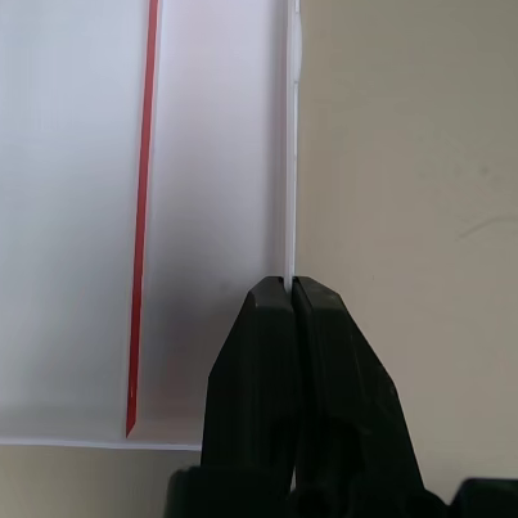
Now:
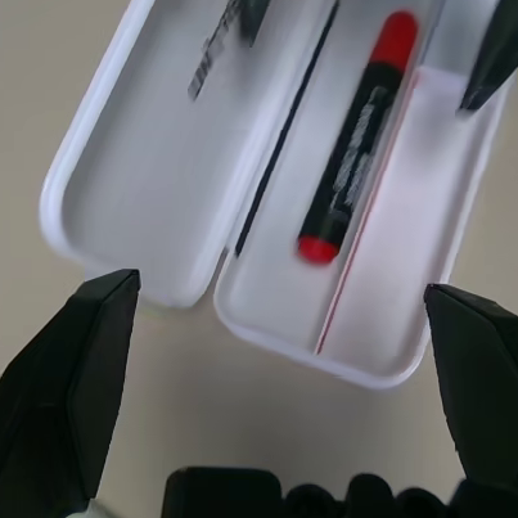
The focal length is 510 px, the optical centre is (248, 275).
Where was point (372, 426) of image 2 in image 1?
hidden
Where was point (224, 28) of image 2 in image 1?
out of view
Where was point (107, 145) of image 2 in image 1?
out of view
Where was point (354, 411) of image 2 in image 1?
hidden
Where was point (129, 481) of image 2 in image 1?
out of view
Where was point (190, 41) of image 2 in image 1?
out of view
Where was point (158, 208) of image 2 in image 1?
out of view
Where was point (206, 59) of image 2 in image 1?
out of view
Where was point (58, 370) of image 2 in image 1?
on the gripper
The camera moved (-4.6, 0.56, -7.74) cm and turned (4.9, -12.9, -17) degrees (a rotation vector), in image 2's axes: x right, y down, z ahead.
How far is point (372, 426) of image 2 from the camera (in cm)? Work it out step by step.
Same point in image 1: hidden, so can't triangulate
Estimated depth: about 19.6 cm
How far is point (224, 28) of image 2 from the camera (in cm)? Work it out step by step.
Same point in image 1: out of view, so can't triangulate
Estimated depth: about 18.5 cm
